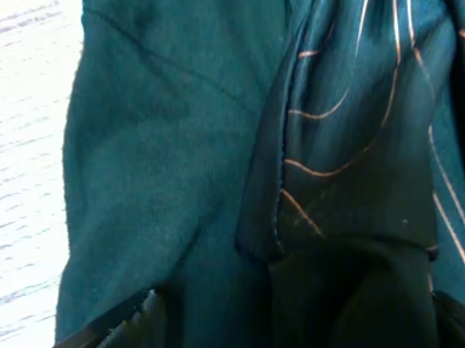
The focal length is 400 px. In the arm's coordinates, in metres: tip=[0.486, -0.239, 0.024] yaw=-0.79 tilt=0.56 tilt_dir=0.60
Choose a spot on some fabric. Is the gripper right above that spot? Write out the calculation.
Fabric: at (397, 107)
Going straight down, the gripper lands at: (289, 311)
Error right in the picture ≈ 0.023 m
Error up in the picture ≈ 0.047 m
Picture right, in the arm's axes = (cos(yaw), sin(yaw)) = (cos(-0.79), sin(-0.79)) = (0.704, -0.710)
Picture up, in the arm's axes = (-sin(yaw), cos(yaw)) = (0.710, 0.704)
Move = error right × picture right + error up × picture up = 0.023 × (0.704, -0.710) + 0.047 × (0.710, 0.704) = (0.050, 0.017) m
Target = tip + move = (0.486, -0.239) + (0.050, 0.017) = (0.536, -0.222) m
Distance to move = √(0.050² + 0.017²) = 0.053 m
Lined up (within 0.02 m)? 0.053 ≥ 0.02, so no
